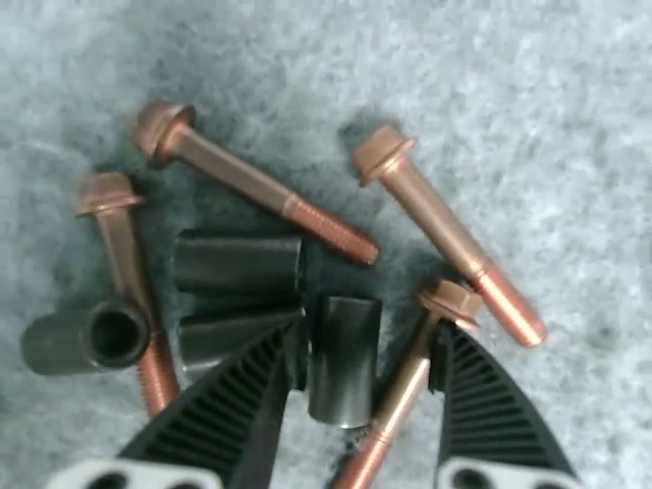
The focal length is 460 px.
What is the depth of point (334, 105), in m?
0.128
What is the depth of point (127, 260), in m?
0.123
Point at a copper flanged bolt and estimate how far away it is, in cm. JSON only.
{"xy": [402, 398], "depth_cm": 12.7}
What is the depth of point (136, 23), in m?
0.127
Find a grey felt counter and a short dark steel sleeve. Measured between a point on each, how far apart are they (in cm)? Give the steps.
Grey felt counter: at (571, 122), depth: about 12.7 cm
Short dark steel sleeve: at (343, 368), depth: about 12.1 cm
Offset across the image: about 9.1 cm
Depth offset = 12.7 - 12.1 = 0.6 cm
Straight-line distance = sqrt(offset across the image^2 + depth offset^2) = sqrt(9.1^2 + 0.6^2) = 9.1 cm
